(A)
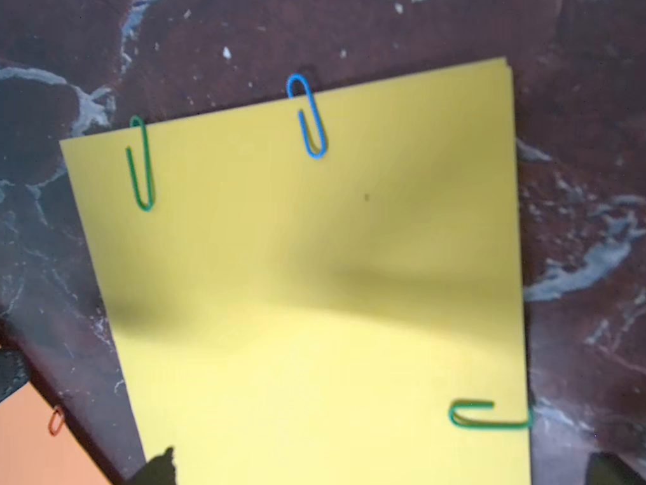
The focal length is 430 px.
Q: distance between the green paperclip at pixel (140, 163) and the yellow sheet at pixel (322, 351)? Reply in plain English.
The actual distance between the green paperclip at pixel (140, 163) and the yellow sheet at pixel (322, 351) is close to 8.2 cm.
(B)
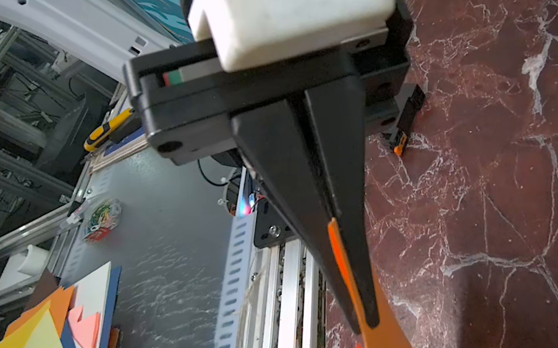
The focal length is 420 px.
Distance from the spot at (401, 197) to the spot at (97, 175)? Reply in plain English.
The estimated distance from the spot at (401, 197) to the spot at (97, 175) is 65.9 cm.
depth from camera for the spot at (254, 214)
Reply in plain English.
The camera is separated from the spot at (254, 214) by 53.7 cm.
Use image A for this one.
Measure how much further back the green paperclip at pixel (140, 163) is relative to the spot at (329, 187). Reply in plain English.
The depth of the green paperclip at pixel (140, 163) exceeds that of the spot at (329, 187) by 3.3 cm.
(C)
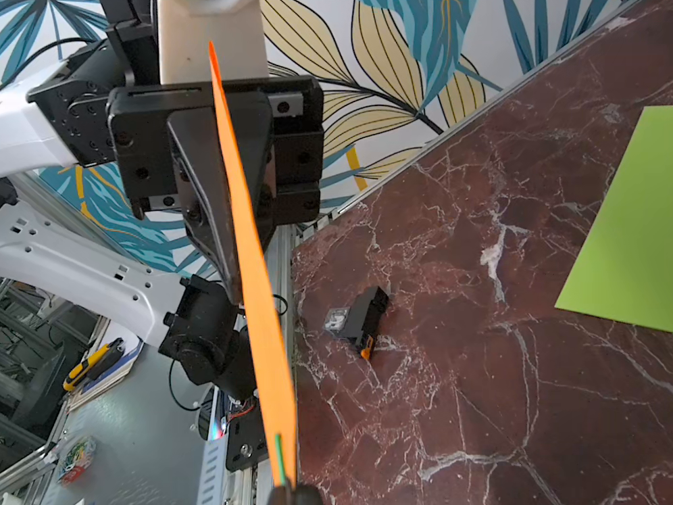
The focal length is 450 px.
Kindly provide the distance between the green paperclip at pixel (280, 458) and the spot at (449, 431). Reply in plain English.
The distance separating the green paperclip at pixel (280, 458) and the spot at (449, 431) is roughly 32.8 cm.
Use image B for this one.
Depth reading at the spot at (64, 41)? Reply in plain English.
Seen from the camera, the spot at (64, 41) lies at a depth of 40.1 cm.
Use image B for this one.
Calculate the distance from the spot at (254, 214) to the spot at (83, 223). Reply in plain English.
The straight-line distance between the spot at (254, 214) and the spot at (83, 223) is 37.9 cm.
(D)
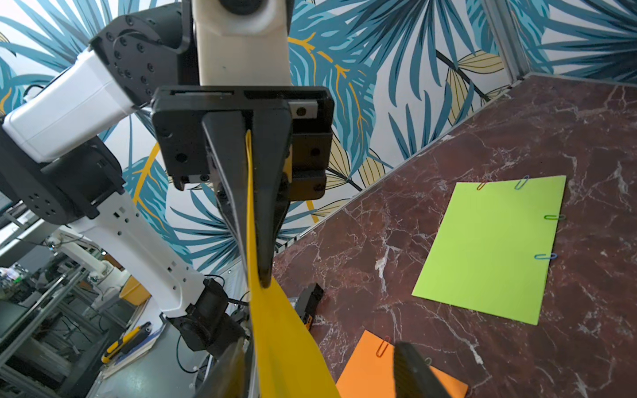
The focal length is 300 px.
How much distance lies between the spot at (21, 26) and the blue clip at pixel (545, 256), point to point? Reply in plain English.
The real-world distance between the spot at (21, 26) and the blue clip at pixel (545, 256) is approximately 96.6 cm.
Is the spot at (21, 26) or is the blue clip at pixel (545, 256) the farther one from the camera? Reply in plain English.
Of the spot at (21, 26) and the blue clip at pixel (545, 256), the more distant from the viewpoint is the spot at (21, 26).
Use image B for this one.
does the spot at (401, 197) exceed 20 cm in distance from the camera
Yep
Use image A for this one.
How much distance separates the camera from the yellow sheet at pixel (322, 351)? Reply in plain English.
From where the picture was taken, the yellow sheet at pixel (322, 351) is about 13.2 cm away.
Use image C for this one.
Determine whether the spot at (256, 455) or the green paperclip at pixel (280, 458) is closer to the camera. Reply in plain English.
Of the spot at (256, 455) and the green paperclip at pixel (280, 458), the one in front from the camera's view is the green paperclip at pixel (280, 458).
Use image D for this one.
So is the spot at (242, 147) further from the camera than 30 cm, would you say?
Nope
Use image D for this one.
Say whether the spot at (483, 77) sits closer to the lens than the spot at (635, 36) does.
Nope
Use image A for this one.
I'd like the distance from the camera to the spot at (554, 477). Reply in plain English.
Relative to the camera, the spot at (554, 477) sits at a depth of 10.5 cm.
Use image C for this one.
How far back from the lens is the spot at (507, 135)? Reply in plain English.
The estimated depth of the spot at (507, 135) from the camera is 56.7 cm.
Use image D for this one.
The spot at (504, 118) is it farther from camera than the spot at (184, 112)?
Yep
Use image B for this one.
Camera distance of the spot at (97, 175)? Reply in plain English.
The distance between the lens and the spot at (97, 175) is 88.3 cm.
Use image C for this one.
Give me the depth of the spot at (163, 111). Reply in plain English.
The camera sees the spot at (163, 111) at a depth of 18.7 cm.
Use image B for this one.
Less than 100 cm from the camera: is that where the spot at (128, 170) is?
Yep
